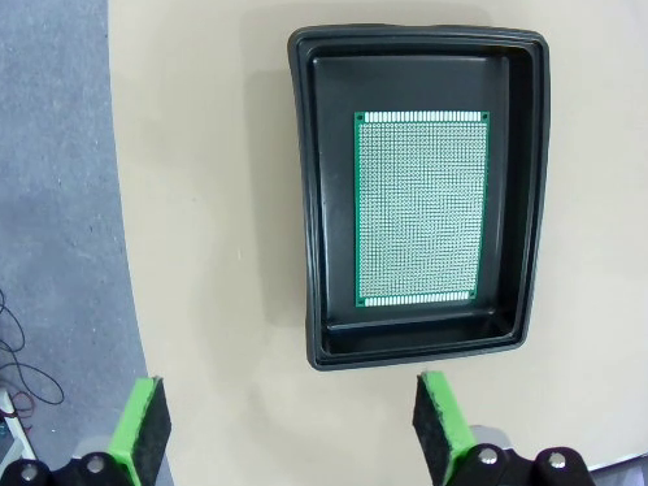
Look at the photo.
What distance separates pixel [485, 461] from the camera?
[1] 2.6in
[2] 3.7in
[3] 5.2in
[2] 3.7in
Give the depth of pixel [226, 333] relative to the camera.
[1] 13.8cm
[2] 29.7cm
[2] 29.7cm
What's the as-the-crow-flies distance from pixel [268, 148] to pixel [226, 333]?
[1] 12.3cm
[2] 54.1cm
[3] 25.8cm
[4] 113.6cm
[1] 12.3cm
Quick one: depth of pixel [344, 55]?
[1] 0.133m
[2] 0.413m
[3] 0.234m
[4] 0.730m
[3] 0.234m
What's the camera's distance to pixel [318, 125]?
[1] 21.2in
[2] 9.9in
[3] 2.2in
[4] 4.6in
[2] 9.9in
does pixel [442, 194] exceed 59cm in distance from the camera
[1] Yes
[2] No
[2] No
